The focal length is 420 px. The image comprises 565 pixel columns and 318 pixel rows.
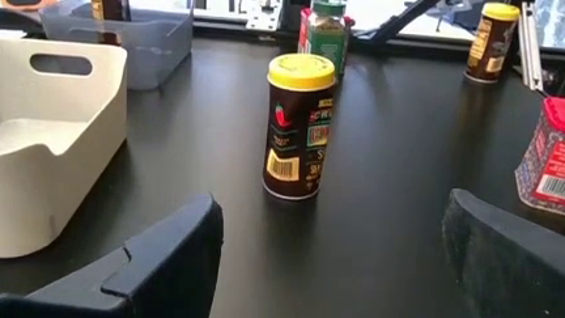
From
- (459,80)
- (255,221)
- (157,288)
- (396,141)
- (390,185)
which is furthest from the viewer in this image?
(459,80)

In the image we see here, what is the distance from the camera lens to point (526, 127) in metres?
0.527

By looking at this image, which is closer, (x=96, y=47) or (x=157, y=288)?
(x=157, y=288)

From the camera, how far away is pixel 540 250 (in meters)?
0.072

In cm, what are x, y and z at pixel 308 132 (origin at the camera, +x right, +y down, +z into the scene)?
(2.0, -2.1, 33.0)

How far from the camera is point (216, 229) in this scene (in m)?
0.097

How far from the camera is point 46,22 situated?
0.491 meters

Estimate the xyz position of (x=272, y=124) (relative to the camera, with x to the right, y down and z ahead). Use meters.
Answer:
(-0.008, -0.027, 0.337)

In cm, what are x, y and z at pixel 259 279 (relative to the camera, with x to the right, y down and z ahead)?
(-1.6, 8.4, 30.0)

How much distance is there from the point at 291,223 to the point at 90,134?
17.2 centimetres

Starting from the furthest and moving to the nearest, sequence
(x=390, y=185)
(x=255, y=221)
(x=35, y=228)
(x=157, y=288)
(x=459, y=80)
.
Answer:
(x=459, y=80)
(x=390, y=185)
(x=255, y=221)
(x=35, y=228)
(x=157, y=288)

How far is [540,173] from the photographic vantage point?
35.5cm

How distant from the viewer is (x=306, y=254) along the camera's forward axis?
323mm

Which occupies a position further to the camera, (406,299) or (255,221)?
(255,221)

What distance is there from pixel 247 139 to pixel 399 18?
40.6cm

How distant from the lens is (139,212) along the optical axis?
1.138 feet

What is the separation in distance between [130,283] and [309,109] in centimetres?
26.4

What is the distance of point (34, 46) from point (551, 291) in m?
0.439

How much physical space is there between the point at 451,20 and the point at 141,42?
0.611 m

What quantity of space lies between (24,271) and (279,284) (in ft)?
0.558

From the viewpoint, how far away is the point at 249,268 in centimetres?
30.7

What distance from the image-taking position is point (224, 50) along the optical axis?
2.167 feet

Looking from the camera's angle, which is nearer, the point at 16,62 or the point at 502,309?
the point at 502,309
